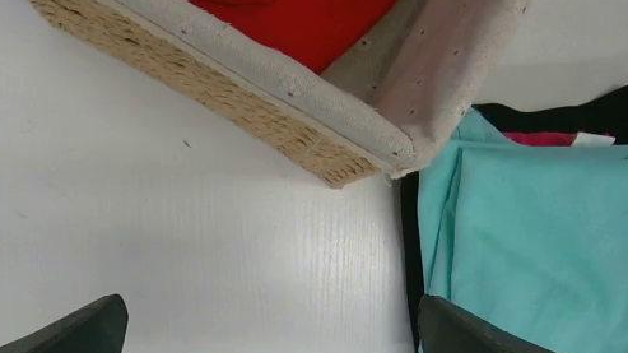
Relative to where the hand is now, is the white label located at [582, 138] left or right? -> right
the wicker basket located at [314, 121] less than 70 mm from the end effector fingertips -> no
tcp to the white label located at [582, 138] along the approach axis, how far
Measure in millimeters. -> about 177 mm
